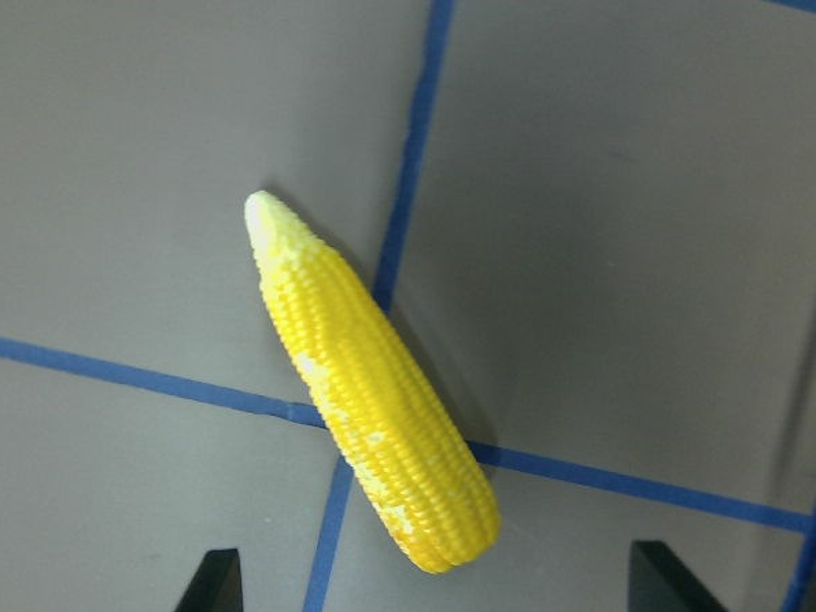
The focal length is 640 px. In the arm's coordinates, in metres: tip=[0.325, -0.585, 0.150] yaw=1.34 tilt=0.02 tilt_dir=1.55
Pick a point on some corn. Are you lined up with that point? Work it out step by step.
Corn: pixel (421, 479)
Where the gripper would land: (407, 440)
Gap right in the picture ≈ 0.005 m
Gap up in the picture ≈ -0.017 m
Picture right, in the arm's axes = (cos(yaw), sin(yaw)) = (cos(1.34), sin(1.34)) = (0.229, 0.973)
Picture up, in the arm's axes = (-sin(yaw), cos(yaw)) = (-0.973, 0.229)
Move = gap right × picture right + gap up × picture up = 0.005 × (0.229, 0.973) + (-0.017) × (-0.973, 0.229) = (0.018, 0.001) m
Goal = tip + move = (0.325, -0.585) + (0.018, 0.001) = (0.343, -0.584) m
Distance to move = √(0.018² + 0.001²) = 0.018 m
Lined up (within 0.02 m)? 0.018 < 0.02, so yes
